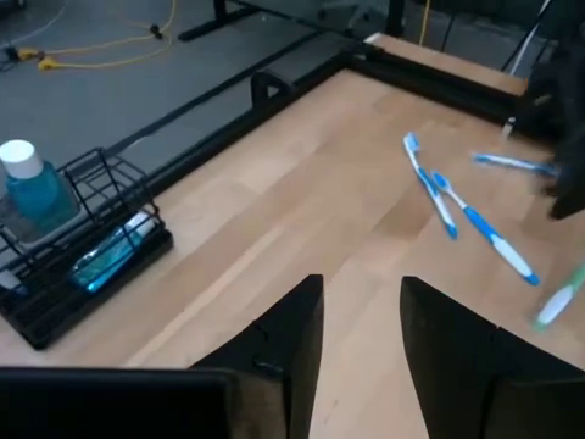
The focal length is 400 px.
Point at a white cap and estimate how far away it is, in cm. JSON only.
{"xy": [23, 164], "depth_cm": 29.6}
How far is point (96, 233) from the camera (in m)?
0.40
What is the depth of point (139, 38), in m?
2.74
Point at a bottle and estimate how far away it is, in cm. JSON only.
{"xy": [37, 188], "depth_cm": 32.2}
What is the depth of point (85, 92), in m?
2.24
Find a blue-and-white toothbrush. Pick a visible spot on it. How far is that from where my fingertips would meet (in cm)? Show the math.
Where the fingertips would meet: at (360, 292), depth ≈ 11.0 cm
Blue-and-white toothbrush: at (503, 248), depth ≈ 44.5 cm
Ahead = object depth - fingertip depth = 44.5 - 11.0 = 33.5 cm
Right of the fingertips ≈ 19.3 cm
Down from the fingertips ≈ 0.9 cm
Distance = sqrt(ahead^2 + right^2 + down^2) = sqrt(33.5^2 + 19.3^2 + 0.9^2) = 38.7 cm
